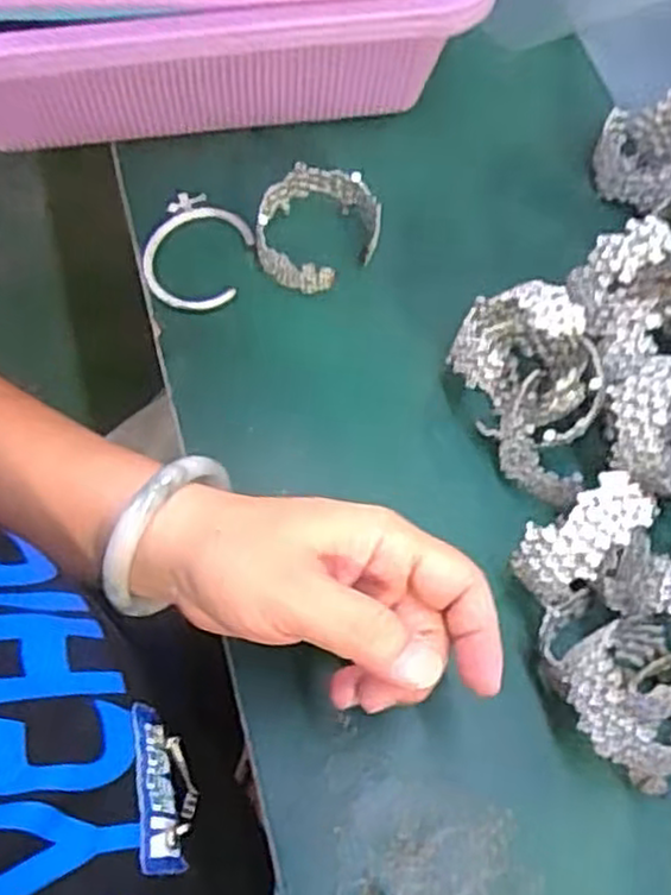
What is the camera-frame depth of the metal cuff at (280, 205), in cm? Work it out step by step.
Edges: (306, 164), (306, 295)
Actual size across the line of sight: about 6.8 cm
Apparent size = 295 - 164 = 131 px
Focal length: about 840 px
Depth = focal length * actual size / apparent size = 840 * 6.8 / 131 = 43.6 cm
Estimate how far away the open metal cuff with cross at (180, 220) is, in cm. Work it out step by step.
Edges: (226, 210), (168, 308)
Actual size across the line of sight: about 6.0 cm
Apparent size = sqrt((226 - 168)^2 + (308 - 210)^2) = 114 px
Depth = focal length * actual size / apparent size = 840 * 6.0 / 114 = 44.2 cm
